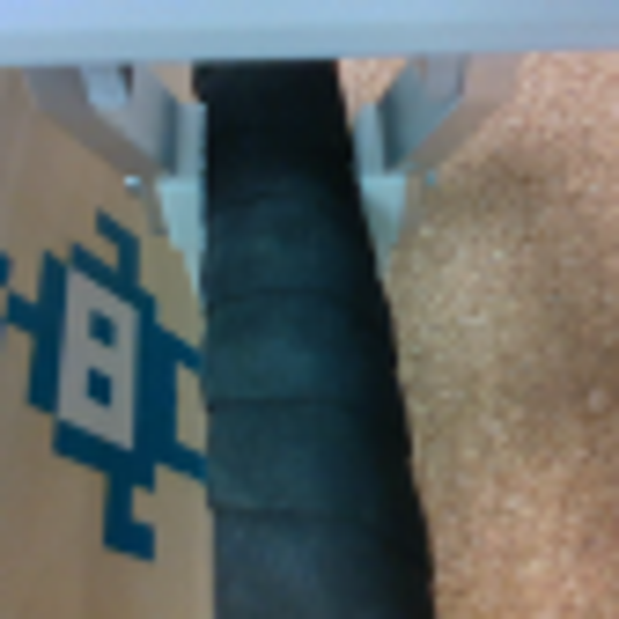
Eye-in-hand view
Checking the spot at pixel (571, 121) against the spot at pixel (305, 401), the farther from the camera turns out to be the spot at pixel (571, 121).
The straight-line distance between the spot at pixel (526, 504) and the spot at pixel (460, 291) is 8.5 centimetres.
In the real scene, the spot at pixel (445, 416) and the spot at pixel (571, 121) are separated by 13.0 centimetres, point to point.
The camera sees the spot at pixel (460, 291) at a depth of 29.7 centimetres.
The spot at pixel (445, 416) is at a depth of 27.7 centimetres.
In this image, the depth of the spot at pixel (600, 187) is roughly 29.1 centimetres.
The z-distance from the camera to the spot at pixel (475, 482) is 26.1 centimetres.
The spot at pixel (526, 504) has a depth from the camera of 25.1 centimetres.
